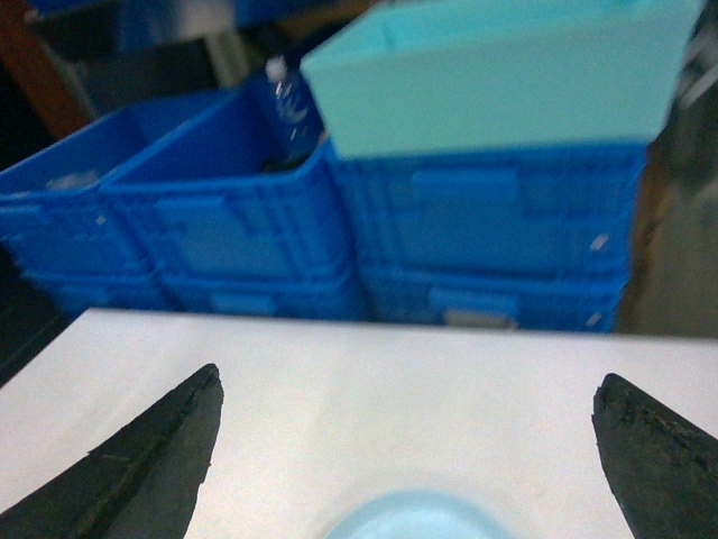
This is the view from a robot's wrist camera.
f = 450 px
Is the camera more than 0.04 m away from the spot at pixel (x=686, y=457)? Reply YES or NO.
YES.
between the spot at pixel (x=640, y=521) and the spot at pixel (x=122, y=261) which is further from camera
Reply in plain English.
Seen from the camera, of the spot at pixel (x=640, y=521) and the spot at pixel (x=122, y=261) the further one is the spot at pixel (x=122, y=261).
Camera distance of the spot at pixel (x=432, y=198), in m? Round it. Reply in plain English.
The camera sees the spot at pixel (x=432, y=198) at a depth of 0.49 m.
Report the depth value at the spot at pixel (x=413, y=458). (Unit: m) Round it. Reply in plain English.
The range from the camera to the spot at pixel (x=413, y=458) is 0.43 m.
